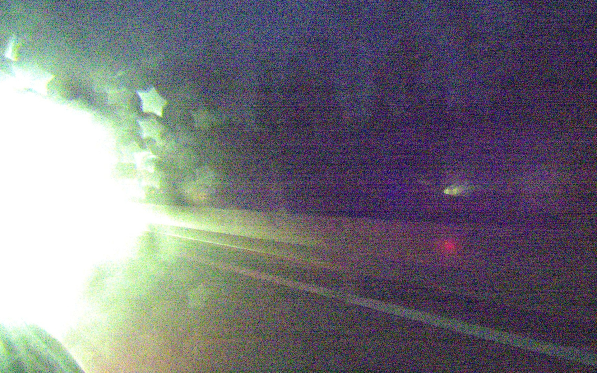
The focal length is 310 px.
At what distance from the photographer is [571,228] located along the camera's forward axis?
12.9ft

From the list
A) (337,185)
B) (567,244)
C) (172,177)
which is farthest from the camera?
(172,177)

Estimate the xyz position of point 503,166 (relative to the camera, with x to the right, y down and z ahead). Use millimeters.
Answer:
(19840, -1773, 29333)

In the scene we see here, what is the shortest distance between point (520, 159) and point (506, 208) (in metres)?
28.9

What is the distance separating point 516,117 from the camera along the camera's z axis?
27.7m

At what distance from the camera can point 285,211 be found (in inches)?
269

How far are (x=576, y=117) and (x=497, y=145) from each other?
709cm

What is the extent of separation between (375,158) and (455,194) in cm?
3415

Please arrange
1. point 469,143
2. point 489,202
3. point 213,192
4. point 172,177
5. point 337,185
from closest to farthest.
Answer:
point 489,202 → point 337,185 → point 213,192 → point 469,143 → point 172,177

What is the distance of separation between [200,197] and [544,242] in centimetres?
928

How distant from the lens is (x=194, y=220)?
8.78 m

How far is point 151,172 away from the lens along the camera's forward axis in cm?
6953

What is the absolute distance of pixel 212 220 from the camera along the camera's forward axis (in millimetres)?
8250

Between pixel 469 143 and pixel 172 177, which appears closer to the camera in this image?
pixel 469 143

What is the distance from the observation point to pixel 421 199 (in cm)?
647

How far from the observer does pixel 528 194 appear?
5.25 m

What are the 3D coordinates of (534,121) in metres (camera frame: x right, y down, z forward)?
(20.71, -5.33, 26.71)

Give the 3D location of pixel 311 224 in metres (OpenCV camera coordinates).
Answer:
(0.34, 0.74, 6.07)

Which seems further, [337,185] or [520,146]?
[520,146]

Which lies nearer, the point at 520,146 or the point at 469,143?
the point at 520,146

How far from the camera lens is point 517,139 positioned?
28.0m

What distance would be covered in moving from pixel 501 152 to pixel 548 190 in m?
29.5

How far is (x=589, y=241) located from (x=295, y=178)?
6200mm
